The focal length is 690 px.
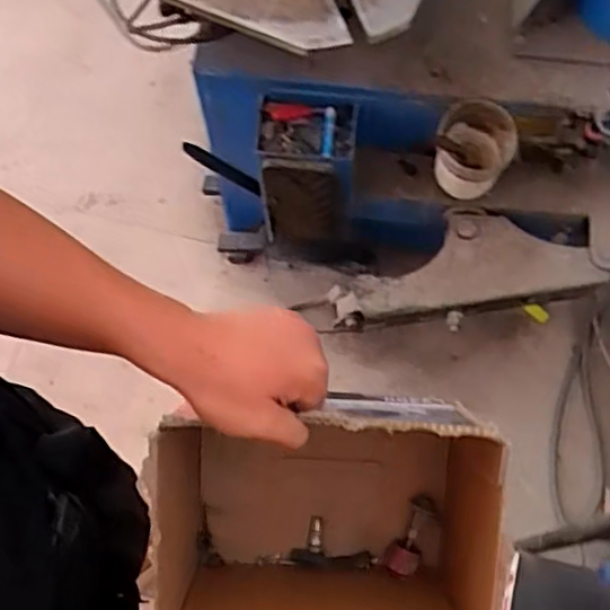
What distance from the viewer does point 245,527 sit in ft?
2.16

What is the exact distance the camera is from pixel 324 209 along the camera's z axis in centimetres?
118.4

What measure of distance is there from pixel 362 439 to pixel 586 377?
0.93 m

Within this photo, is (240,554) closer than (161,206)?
Yes

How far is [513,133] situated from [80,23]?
3.459ft

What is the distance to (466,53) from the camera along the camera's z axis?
115.6 centimetres

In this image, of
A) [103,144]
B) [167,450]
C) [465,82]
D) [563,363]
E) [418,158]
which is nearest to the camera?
[167,450]

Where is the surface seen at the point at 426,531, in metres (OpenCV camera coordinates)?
(0.119, 0.220, 0.642)

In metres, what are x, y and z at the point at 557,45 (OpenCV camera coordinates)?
(0.391, -0.387, 1.130)

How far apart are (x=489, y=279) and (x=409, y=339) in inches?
11.68

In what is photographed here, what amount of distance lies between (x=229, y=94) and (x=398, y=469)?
742mm

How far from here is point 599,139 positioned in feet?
3.56

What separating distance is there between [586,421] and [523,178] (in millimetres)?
533

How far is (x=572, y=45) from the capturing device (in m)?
1.12

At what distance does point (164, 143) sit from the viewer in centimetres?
164.4

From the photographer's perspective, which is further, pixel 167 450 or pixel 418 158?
pixel 418 158

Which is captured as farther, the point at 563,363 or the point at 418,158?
the point at 563,363

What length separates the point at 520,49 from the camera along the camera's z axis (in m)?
1.14

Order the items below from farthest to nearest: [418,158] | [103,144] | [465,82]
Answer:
[103,144]
[418,158]
[465,82]

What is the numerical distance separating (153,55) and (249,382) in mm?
1389

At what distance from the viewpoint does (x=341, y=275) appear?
123.1 centimetres

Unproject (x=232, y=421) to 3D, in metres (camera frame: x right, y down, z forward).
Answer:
(-0.046, 0.077, 0.447)

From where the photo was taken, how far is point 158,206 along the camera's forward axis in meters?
1.59
